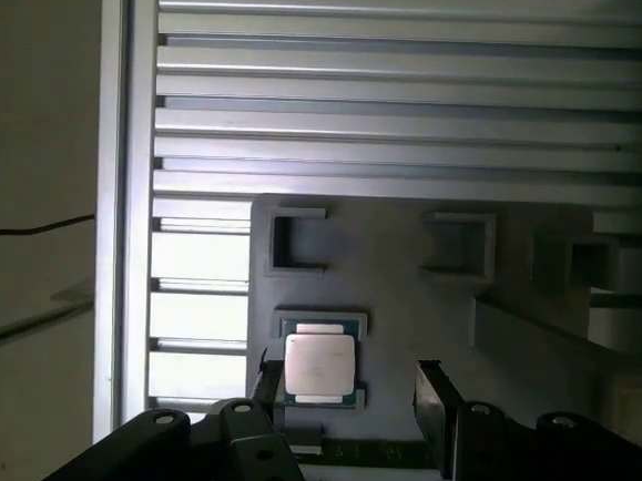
the cpu near (318, 368) z distance from camera: 264 millimeters
pixel (61, 75) range from camera: 1101 millimeters
pixel (27, 422) range from camera: 1129 millimeters
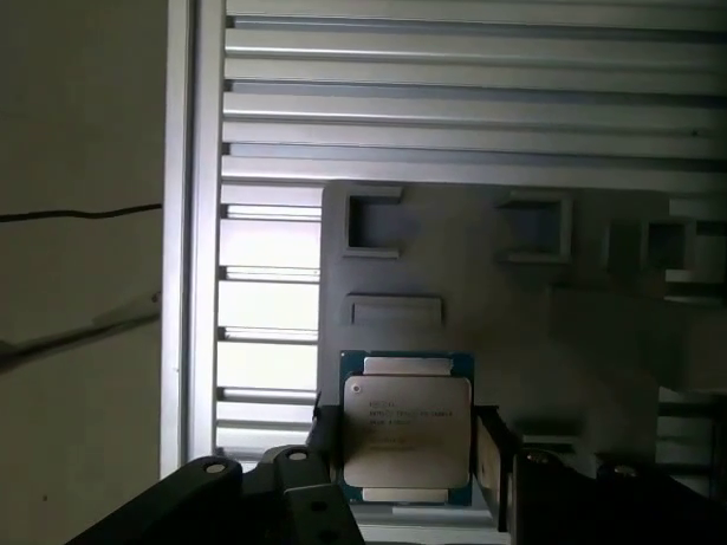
pixel (611, 420) z distance from camera: 292 millimeters
pixel (504, 310) range from camera: 291 millimeters
the slatted table near (463, 96) range from camera: 295 millimeters
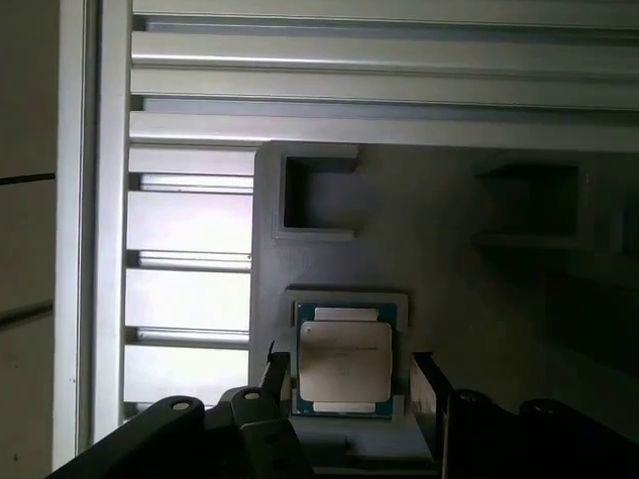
the cpu near (343, 362) z distance from camera: 180 millimeters
pixel (64, 263) range from camera: 203 millimeters
pixel (139, 152) range from camera: 202 millimeters
